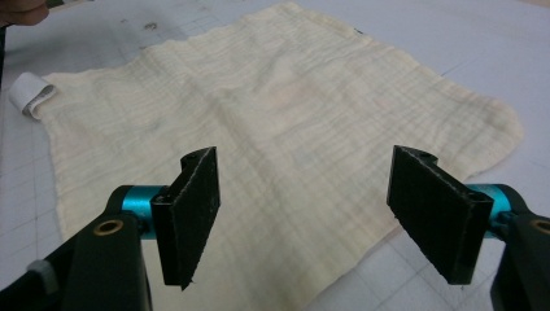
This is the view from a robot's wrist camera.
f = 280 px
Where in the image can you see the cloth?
260,122

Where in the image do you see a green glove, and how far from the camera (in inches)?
No green glove in view

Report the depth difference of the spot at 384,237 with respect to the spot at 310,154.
-1.6 in

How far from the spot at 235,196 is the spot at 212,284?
2.0 in

